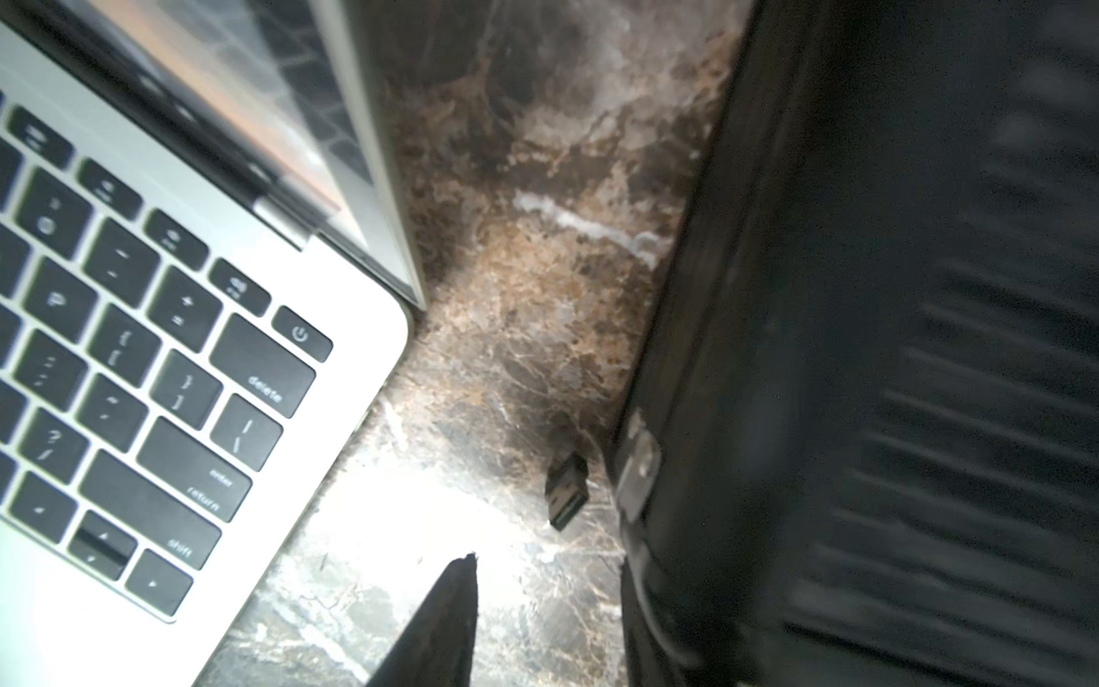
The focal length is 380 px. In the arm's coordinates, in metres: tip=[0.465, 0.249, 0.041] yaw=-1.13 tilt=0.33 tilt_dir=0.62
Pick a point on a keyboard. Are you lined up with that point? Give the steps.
Keyboard: pixel (154, 390)
Where the gripper would land: (550, 528)
Gap right in the image ≈ -0.110 m
Gap up in the image ≈ 0.039 m
Image right, in the arm's axes = (cos(yaw), sin(yaw)) = (cos(-1.13), sin(-1.13)) = (0.427, -0.904)
Image up, in the arm's axes = (-sin(yaw), cos(yaw)) = (0.904, 0.427)
Move = gap right × image right + gap up × image up = -0.110 × (0.427, -0.904) + 0.039 × (0.904, 0.427) = (-0.012, 0.116) m
Target = tip + move = (0.465, 0.249) + (-0.012, 0.116) = (0.453, 0.365) m
Distance to move = √((-0.012)² + 0.116²) = 0.117 m
Lined up (within 0.02 m)? 0.117 ≥ 0.02, so no
